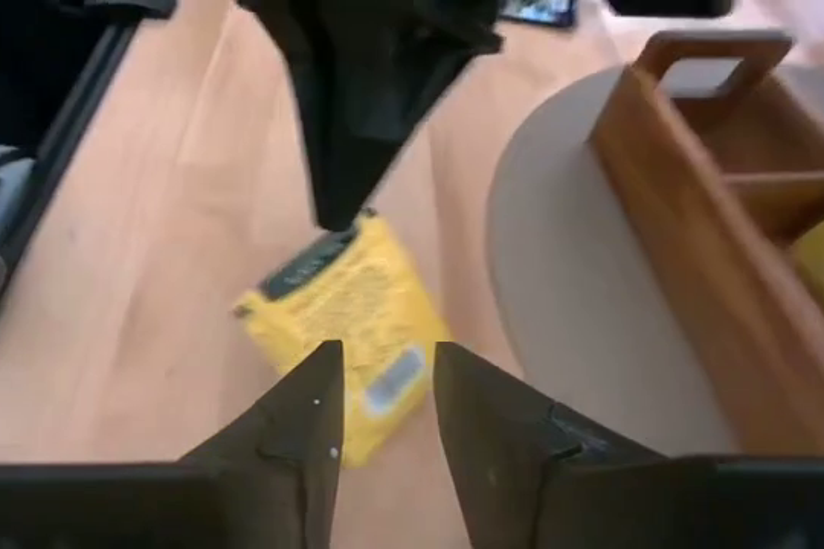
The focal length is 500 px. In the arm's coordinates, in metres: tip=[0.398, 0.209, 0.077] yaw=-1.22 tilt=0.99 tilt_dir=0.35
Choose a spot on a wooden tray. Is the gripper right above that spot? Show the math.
Wooden tray: pixel (696, 147)
Spot straight below the gripper: (375, 471)
Offset right in the picture ≈ 0.140 m
Offset up in the picture ≈ 0.122 m
Picture right, in the arm's axes = (cos(yaw), sin(yaw)) = (cos(-1.22), sin(-1.22)) = (0.344, -0.939)
Picture up, in the arm's axes = (-sin(yaw), cos(yaw)) = (0.939, 0.344)
Move = offset right * picture right + offset up * picture up = 0.140 * (0.344, -0.939) + 0.122 * (0.939, 0.344) = (0.163, -0.089) m
Goal = tip + move = (0.398, 0.209) + (0.163, -0.089) = (0.561, 0.120) m
Distance to move = sqrt(0.163^2 + (-0.089)^2) = 0.186 m
Lined up (within 0.02 m)? 0.186 >= 0.02, so no
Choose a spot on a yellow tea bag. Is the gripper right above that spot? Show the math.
Yellow tea bag: pixel (344, 295)
Spot straight below the gripper: (375, 471)
Offset right in the picture ≈ -0.012 m
Offset up in the picture ≈ 0.050 m
Picture right, in the arm's axes = (cos(yaw), sin(yaw)) = (cos(-1.22), sin(-1.22)) = (0.344, -0.939)
Picture up, in the arm's axes = (-sin(yaw), cos(yaw)) = (0.939, 0.344)
Move = offset right * picture right + offset up * picture up = -0.012 * (0.344, -0.939) + 0.050 * (0.939, 0.344) = (0.043, 0.028) m
Goal = tip + move = (0.398, 0.209) + (0.043, 0.028) = (0.441, 0.237) m
Distance to move = sqrt(0.043^2 + 0.028^2) = 0.051 m
Lined up (within 0.02 m)? 0.051 >= 0.02, so no
